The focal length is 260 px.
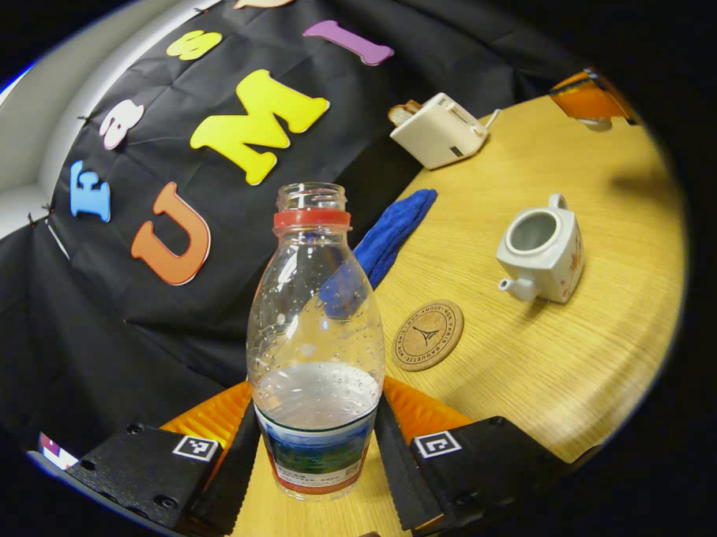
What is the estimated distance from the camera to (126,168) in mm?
515

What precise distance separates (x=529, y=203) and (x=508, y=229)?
0.16 m

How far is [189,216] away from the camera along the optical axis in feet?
1.92

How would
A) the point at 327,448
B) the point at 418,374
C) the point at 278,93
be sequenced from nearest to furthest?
the point at 327,448 < the point at 418,374 < the point at 278,93

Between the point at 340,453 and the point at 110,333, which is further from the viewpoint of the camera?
the point at 110,333

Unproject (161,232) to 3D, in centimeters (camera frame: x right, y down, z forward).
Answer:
(-58.8, -13.2, 58.7)

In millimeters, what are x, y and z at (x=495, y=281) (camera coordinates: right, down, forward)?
(145, 15, 238)

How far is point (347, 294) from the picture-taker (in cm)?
8.4

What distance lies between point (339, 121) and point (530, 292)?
0.65m

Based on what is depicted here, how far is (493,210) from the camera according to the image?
32.9cm

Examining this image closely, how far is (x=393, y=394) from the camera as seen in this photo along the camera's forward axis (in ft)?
0.34

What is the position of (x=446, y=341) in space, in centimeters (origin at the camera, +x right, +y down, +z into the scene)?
(8.7, 7.8, 22.4)

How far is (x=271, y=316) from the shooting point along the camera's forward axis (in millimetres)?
80

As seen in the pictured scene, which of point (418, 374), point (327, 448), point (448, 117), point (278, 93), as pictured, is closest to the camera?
point (327, 448)

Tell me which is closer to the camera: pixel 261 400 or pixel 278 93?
pixel 261 400

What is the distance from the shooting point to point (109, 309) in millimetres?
537

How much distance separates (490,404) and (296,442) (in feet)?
0.47

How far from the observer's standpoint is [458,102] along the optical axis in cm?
54.1

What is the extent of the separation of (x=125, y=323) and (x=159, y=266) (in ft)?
0.90

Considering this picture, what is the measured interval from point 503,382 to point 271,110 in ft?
2.51

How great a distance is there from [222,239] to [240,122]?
0.38 meters

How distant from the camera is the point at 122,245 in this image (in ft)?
1.86

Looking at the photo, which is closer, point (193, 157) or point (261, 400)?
point (261, 400)
